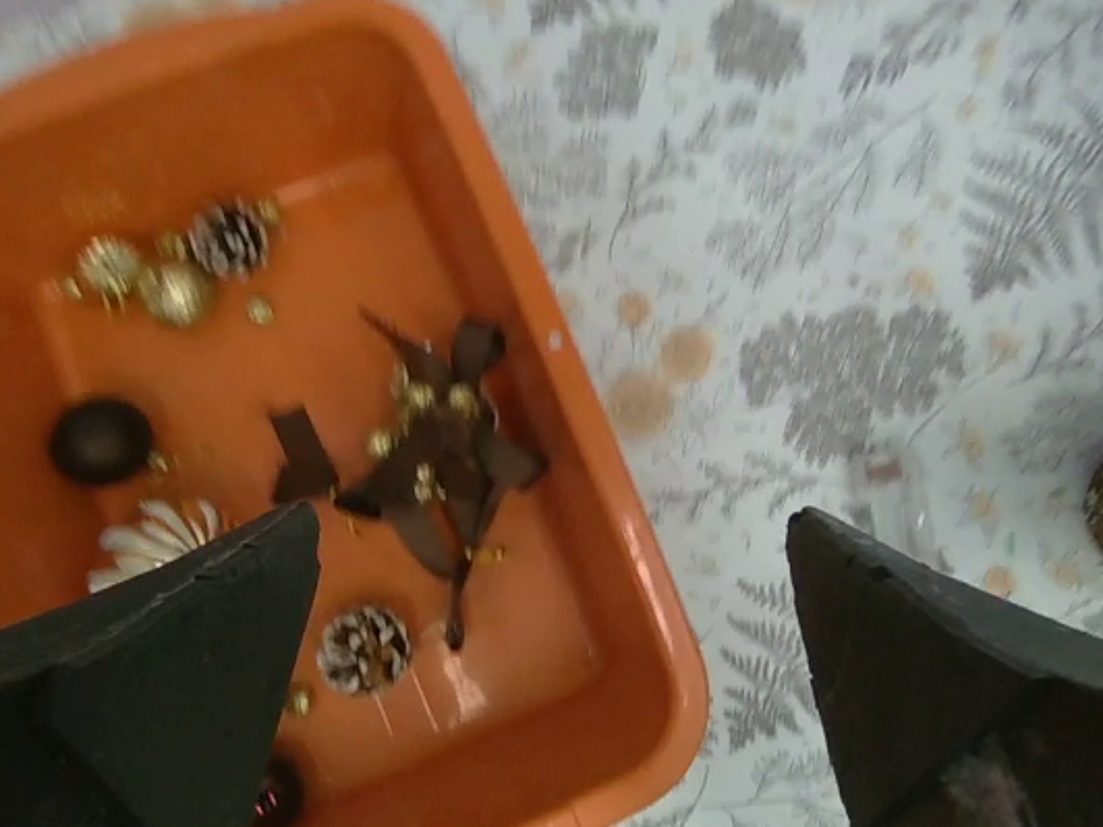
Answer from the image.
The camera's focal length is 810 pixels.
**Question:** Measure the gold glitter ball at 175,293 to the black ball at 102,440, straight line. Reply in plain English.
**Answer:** Straight line: 83 millimetres.

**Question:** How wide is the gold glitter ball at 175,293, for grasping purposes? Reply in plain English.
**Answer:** Maybe 36 millimetres.

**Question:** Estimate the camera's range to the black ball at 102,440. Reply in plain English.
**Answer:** Looks like 391 millimetres.

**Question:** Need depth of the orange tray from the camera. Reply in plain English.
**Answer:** Roughly 376 millimetres from the viewpoint.

